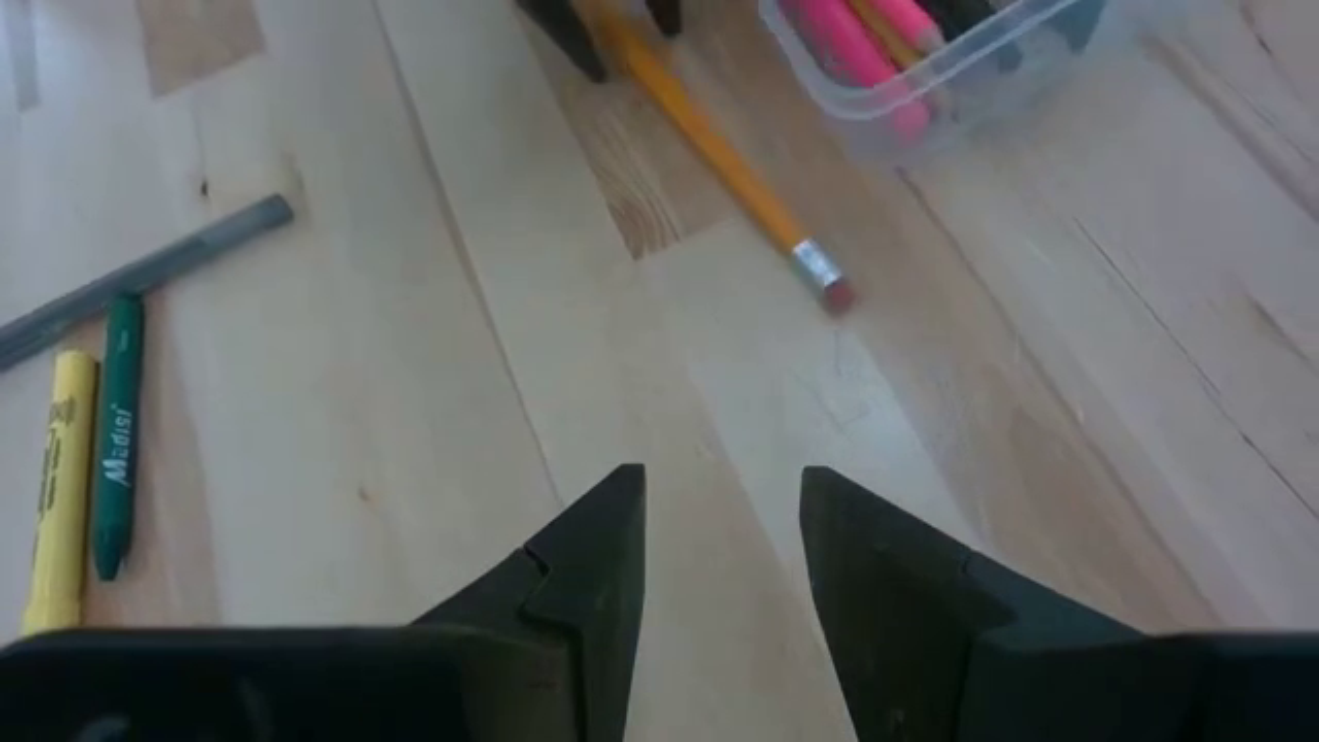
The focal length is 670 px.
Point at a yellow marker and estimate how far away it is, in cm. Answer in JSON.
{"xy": [52, 611], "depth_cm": 17.5}
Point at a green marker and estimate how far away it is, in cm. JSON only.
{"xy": [120, 369], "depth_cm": 20.1}
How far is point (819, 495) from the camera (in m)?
0.095
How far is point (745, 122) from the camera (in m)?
0.200
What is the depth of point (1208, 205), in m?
0.171
